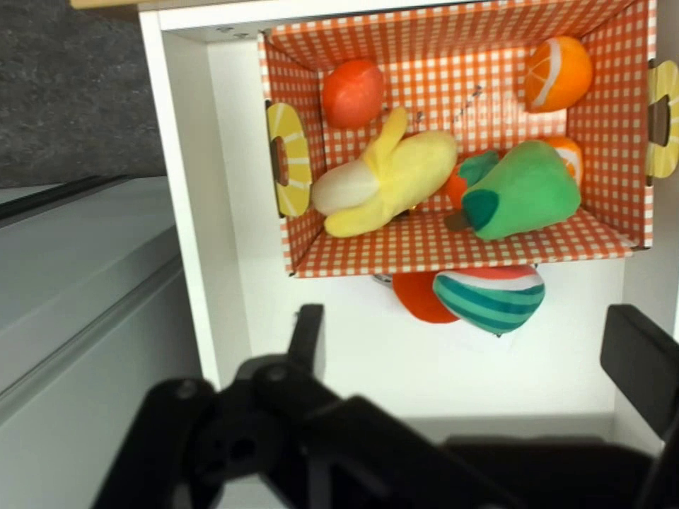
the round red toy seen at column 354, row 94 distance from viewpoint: 16.1 in.
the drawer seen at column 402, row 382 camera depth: 21.3 in.
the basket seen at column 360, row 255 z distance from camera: 15.8 in.
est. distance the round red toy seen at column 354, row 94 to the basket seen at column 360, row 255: 5.0 in.
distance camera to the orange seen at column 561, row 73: 15.1 in.
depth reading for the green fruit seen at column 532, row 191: 14.1 in.
